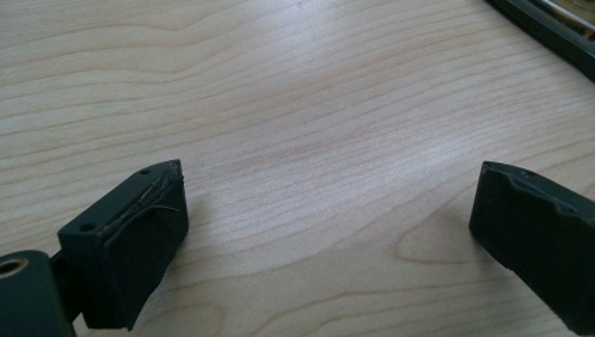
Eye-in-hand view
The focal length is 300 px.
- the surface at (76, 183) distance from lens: 10.4 centimetres
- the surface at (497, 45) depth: 12.9 centimetres
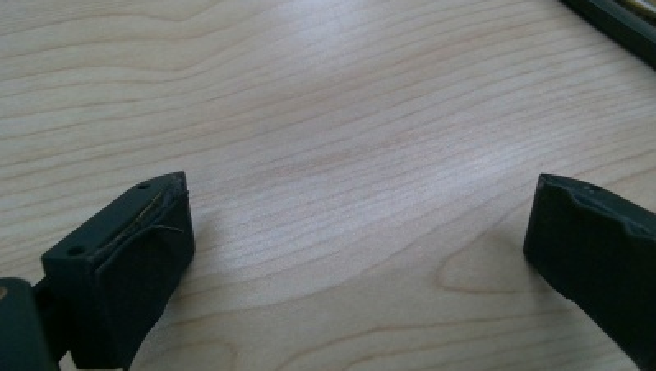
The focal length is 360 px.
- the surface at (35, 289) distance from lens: 5.7 centimetres
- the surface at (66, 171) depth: 10.6 centimetres
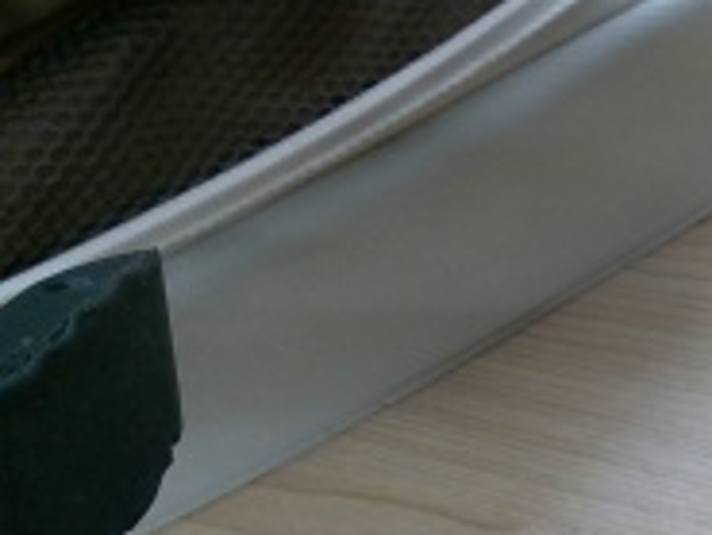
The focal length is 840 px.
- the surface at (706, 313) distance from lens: 19.6 centimetres
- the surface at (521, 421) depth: 19.9 centimetres
